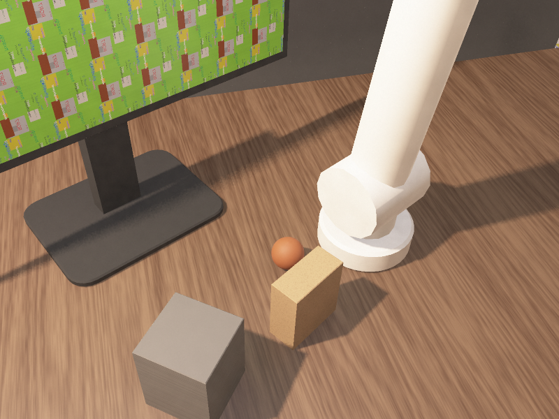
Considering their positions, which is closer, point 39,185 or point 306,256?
point 306,256

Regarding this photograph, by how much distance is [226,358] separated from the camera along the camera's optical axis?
513 mm

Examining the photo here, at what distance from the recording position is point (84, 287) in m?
0.665

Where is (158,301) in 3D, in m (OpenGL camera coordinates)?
(-0.139, -0.106, -0.654)

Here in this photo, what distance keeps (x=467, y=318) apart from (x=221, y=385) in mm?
299

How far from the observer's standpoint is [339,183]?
0.638 m

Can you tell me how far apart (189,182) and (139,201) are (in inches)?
2.92

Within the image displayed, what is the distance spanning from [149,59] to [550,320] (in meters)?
0.544

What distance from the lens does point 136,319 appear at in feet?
2.085

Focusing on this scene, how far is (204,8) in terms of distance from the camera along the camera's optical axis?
651 millimetres

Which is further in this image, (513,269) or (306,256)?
(513,269)

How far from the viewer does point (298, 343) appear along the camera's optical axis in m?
0.616

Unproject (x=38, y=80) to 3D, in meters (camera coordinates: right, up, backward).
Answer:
(-0.240, 0.128, -0.567)

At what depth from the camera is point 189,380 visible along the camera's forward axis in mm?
488

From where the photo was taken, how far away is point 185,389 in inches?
19.78

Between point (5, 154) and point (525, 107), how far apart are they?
0.805 metres

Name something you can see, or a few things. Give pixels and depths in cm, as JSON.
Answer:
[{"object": "box", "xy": [305, 297], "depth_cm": 56.2}, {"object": "ball", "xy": [287, 252], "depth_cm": 66.7}, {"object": "monitor", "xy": [91, 102], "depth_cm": 62.1}]

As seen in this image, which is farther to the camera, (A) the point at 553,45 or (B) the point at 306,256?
(A) the point at 553,45
